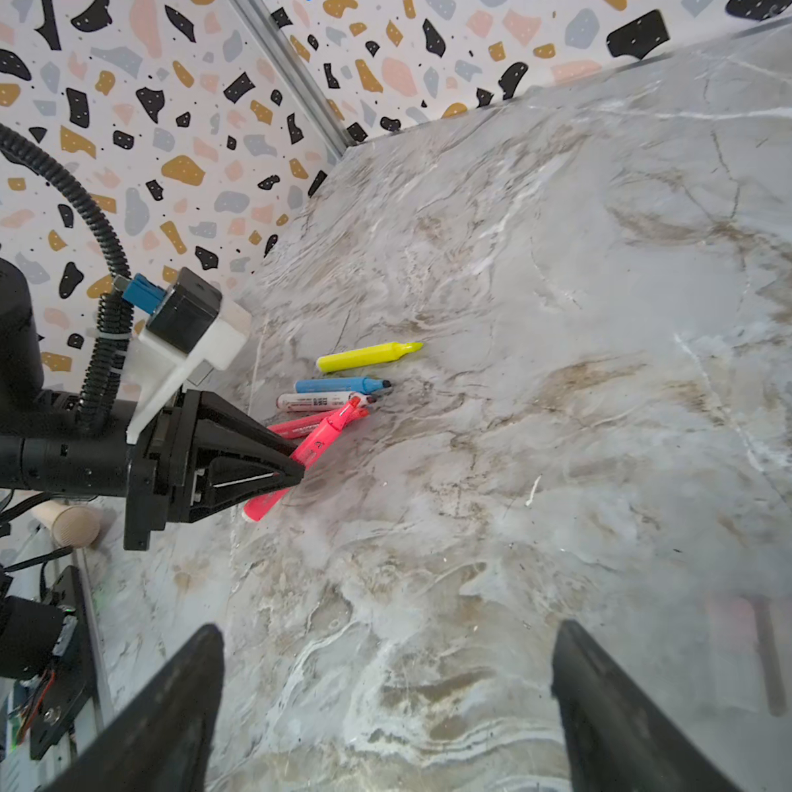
Give the lateral move that would center the gripper on the yellow pen. Give it in mm.
-> 9 mm to the left
What forward advance puts the fingertips level with the yellow pen?
1. 827 mm 2. 1367 mm 3. 501 mm 4. 303 mm
-> 4
